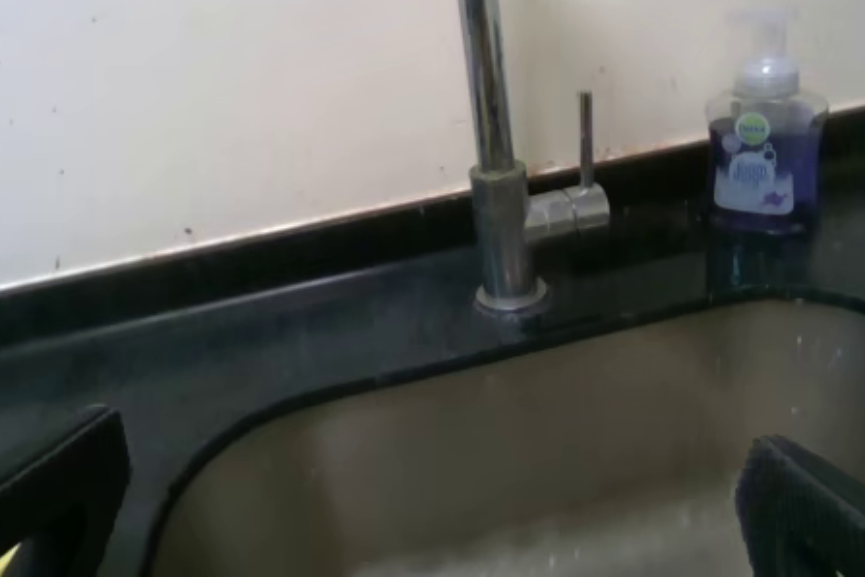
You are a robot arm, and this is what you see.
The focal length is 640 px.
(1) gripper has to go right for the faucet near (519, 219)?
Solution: Yes.
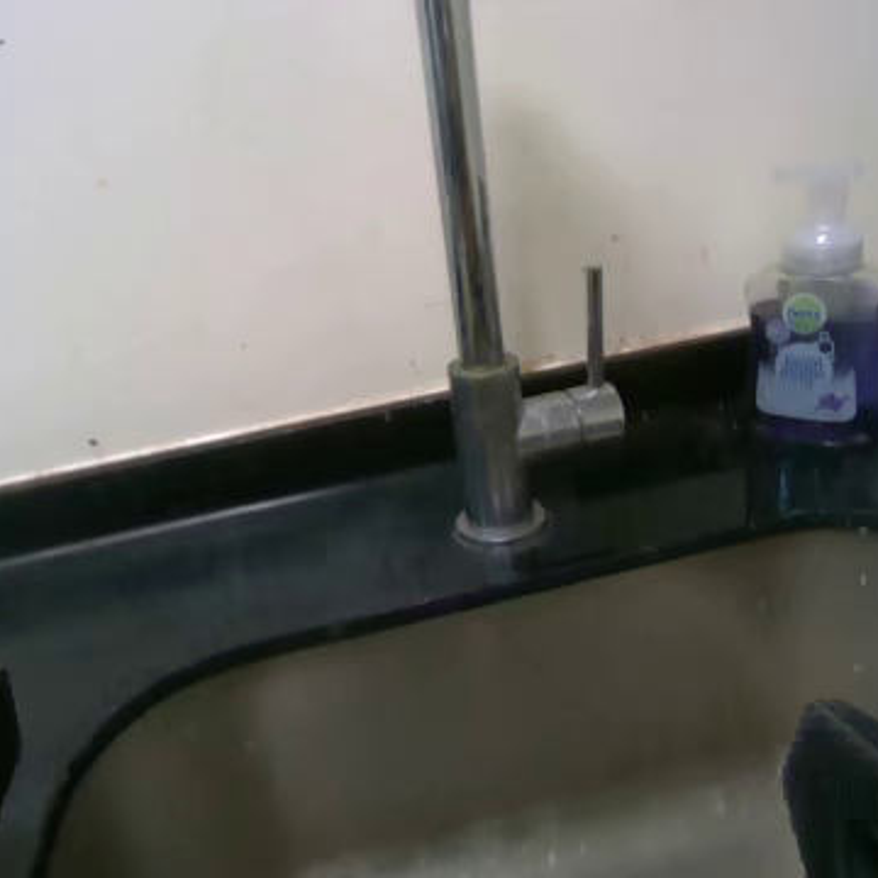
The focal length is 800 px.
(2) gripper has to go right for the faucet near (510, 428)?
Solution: Yes.
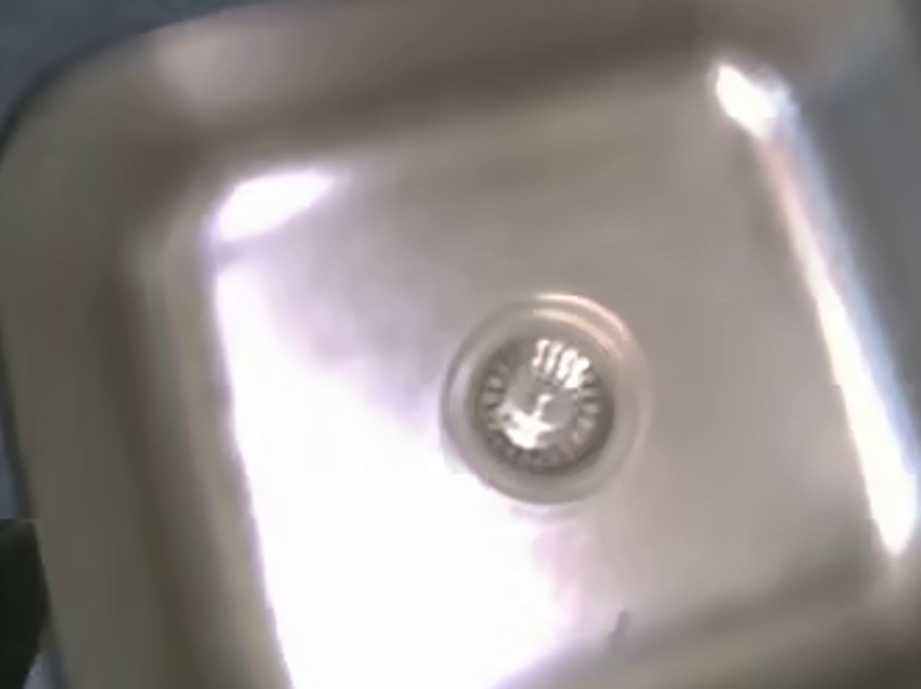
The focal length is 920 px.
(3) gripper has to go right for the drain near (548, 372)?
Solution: Yes.
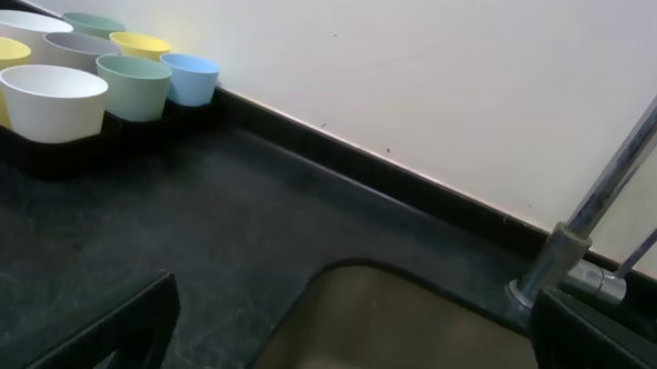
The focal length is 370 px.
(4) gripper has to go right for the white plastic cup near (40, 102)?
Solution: No.
